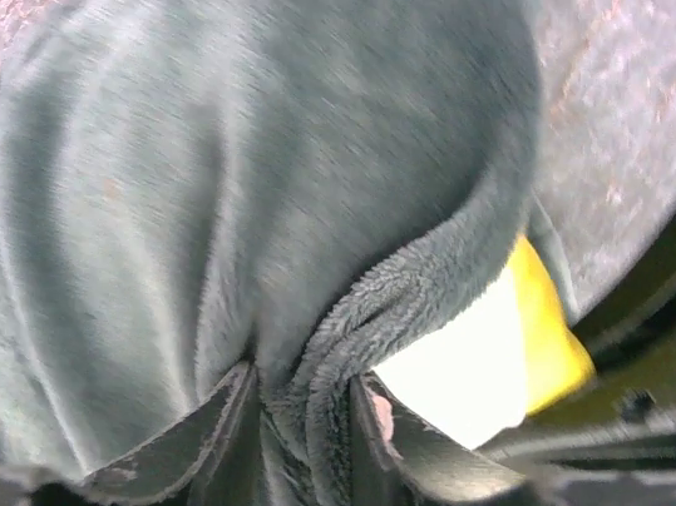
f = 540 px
If the pillow located at (452,362) were dragged vertically to the bottom of the photo, would the bottom-left quarter contain it?
No.

If something struck the pillowcase located at (146,224) on its left as seen in the photo, would the pillowcase located at (146,224) move toward the middle or the edge of the frame?
The middle.

Would a person facing the camera need to reach to their left to get the pillowcase located at (146,224)?
No.

